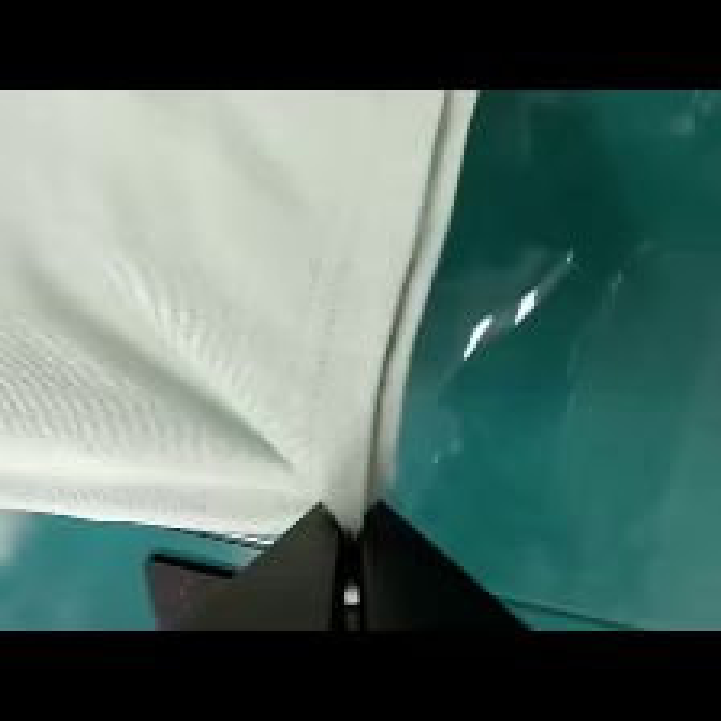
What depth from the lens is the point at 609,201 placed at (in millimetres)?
207

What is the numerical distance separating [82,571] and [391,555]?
0.960ft

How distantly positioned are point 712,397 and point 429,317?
0.091 m

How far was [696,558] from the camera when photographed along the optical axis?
0.263 m

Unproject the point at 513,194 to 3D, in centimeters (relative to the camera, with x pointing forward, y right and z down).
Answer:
(21.4, 5.8, -6.0)

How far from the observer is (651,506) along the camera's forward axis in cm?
25.7

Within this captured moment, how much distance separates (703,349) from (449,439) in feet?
0.283

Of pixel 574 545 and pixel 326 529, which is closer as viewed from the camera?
pixel 326 529

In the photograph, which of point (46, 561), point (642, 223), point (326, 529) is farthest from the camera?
point (46, 561)

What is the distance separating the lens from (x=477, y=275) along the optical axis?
0.230 m

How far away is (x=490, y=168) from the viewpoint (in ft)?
0.694

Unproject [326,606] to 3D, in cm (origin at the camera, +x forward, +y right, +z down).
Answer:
(11.7, 0.2, 3.3)

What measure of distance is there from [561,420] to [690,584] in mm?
83

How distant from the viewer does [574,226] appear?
0.214 metres

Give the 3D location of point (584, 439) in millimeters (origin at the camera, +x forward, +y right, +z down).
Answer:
(250, 92, 13)

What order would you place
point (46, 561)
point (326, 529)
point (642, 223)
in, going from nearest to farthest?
1. point (326, 529)
2. point (642, 223)
3. point (46, 561)

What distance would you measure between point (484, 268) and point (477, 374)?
1.51 inches

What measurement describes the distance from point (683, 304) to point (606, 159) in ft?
0.163

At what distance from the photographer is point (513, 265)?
225 mm

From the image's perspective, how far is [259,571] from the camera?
0.123 metres

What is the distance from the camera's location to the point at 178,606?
372 mm

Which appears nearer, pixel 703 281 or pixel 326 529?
pixel 326 529
